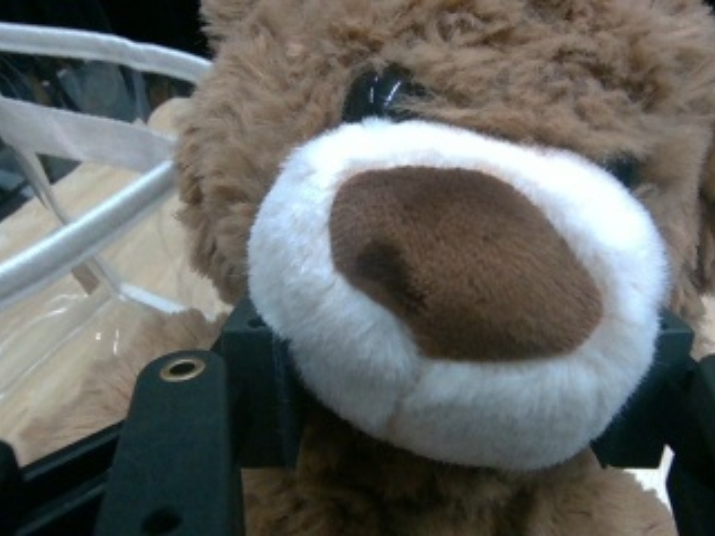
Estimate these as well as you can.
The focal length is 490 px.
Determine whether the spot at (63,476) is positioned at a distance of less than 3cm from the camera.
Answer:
No
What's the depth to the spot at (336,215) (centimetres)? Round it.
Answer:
~7cm
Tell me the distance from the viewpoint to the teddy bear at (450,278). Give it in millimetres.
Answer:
~62mm
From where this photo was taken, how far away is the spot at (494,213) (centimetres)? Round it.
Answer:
~6cm
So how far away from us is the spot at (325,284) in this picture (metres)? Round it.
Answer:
~0.07m
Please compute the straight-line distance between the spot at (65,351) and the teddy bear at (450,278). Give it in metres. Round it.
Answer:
~0.37m
